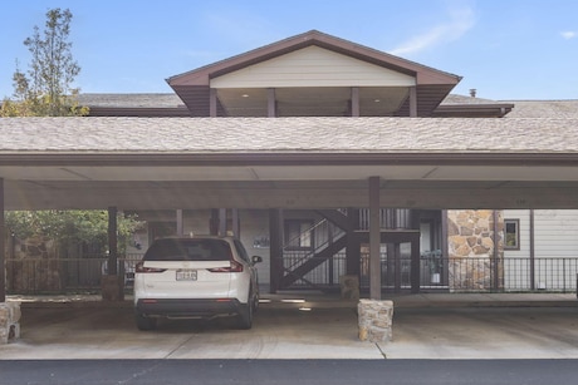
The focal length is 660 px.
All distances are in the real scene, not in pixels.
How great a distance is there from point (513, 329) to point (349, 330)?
9.62ft

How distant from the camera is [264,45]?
16936 mm

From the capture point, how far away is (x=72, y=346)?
401 inches

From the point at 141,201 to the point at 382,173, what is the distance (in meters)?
6.80

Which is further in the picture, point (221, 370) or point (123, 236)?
point (123, 236)

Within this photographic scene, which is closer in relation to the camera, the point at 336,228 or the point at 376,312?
the point at 376,312

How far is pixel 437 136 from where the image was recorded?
32.5ft

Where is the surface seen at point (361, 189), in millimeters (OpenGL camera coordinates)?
(1543, 54, -14041)

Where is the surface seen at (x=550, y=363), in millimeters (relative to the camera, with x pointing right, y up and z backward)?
(3446, -2248, -8602)

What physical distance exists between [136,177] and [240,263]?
2.46 meters

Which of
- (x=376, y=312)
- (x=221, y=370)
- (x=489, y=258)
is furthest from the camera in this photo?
(x=489, y=258)

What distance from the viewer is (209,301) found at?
10.5 m

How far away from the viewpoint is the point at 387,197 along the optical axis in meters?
14.6

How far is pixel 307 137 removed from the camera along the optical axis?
9956 mm

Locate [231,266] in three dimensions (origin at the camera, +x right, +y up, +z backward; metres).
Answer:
(-0.91, -1.18, -10.60)

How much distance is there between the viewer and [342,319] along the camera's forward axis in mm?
13225

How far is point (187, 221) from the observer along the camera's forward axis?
74.3ft

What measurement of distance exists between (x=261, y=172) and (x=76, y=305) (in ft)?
24.2

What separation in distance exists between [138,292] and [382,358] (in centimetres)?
407

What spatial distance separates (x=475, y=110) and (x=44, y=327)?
1341 centimetres

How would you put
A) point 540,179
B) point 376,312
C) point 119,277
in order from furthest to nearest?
point 119,277
point 540,179
point 376,312

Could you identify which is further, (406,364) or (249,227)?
(249,227)

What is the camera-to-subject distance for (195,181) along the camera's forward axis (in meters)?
12.6
